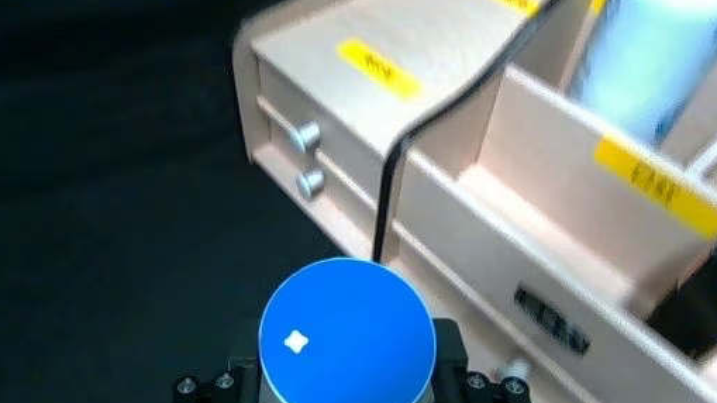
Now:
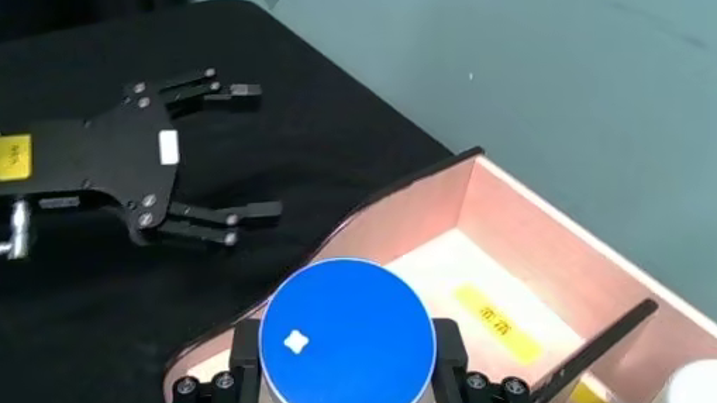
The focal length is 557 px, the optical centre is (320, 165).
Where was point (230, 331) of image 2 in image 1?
[284, 8]
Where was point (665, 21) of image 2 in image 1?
out of view
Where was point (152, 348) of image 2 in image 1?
[201, 93]
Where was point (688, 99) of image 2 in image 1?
out of view
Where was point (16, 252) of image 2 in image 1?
out of view
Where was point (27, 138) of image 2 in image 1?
out of view
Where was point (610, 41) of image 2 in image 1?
out of view
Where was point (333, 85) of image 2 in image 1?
out of view
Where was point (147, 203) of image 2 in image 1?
out of view
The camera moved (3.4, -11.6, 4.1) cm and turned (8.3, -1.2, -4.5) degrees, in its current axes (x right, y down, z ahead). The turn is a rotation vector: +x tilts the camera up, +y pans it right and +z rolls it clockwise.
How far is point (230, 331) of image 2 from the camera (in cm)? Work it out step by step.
Match in image 1: (284, 8)
Lens distortion: small
Corrected for the turn = (284, 8) rotated by (-8.3, 1.2, 4.5) degrees = (306, 90)
Parallax in y = 90 − 331 = -241 px
Pixels from centre = 90 − 165 = -75 px
Depth = (focal length × move down − pixels from centre × move ahead) ÷ parallax = (557 × (-11.6) − (-75) × 4.1) ÷ (-241) = (-6461.2 − (-307.5)) ÷ (-241) = -6153.7 ÷ (-241) = 25.5 cm
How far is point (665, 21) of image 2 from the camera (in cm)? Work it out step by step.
Match in image 1: out of view, so can't triangulate
Depth by eye ≈ 33.4 cm
